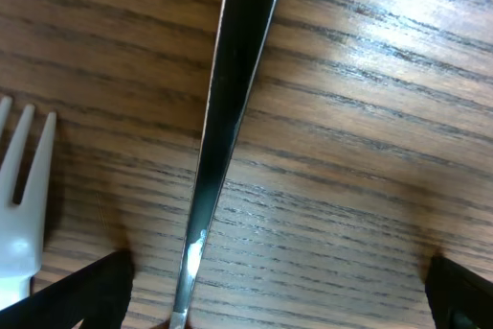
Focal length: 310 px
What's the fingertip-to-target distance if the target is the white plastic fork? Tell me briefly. Approximately 7.1 centimeters.
